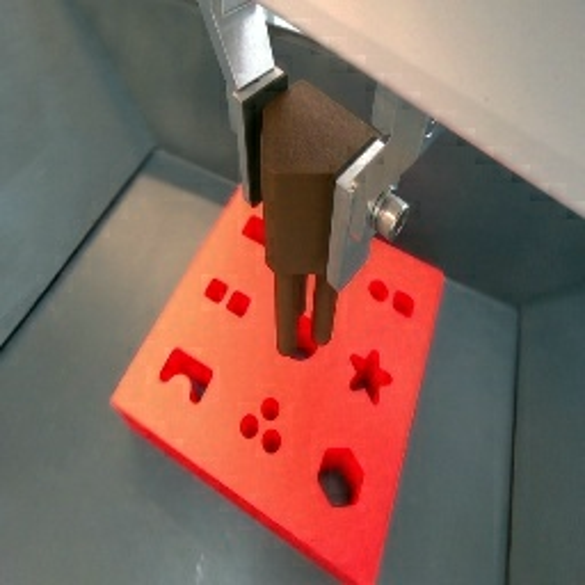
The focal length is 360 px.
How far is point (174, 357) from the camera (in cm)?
31.8
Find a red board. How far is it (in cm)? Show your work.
Position in the image: (314, 449)
Edges: (172, 295), (407, 436)
Apparent span = √((407 − 172)² + (436 − 295)²) = 274 px
True span ≈ 22.9 cm
Depth = focal length × true span ÷ apparent span = 360 × 22.9 ÷ 274 = 30.1 cm
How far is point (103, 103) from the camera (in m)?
0.46
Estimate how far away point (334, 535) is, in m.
0.26
